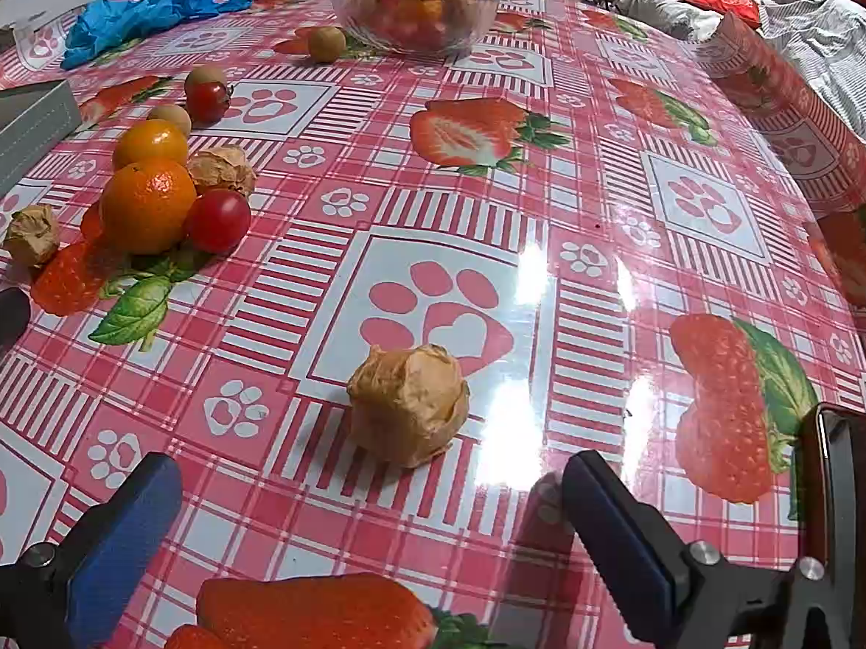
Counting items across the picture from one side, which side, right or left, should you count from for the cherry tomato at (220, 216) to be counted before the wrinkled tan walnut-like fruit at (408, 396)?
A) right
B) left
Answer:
B
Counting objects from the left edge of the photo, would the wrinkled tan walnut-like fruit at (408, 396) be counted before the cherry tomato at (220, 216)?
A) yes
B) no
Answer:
B
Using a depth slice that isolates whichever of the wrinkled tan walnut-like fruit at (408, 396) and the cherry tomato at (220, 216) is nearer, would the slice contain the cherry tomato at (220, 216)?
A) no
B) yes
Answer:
A
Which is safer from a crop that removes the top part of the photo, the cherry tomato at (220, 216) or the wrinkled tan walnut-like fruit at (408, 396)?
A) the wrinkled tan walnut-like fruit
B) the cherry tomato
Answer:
A
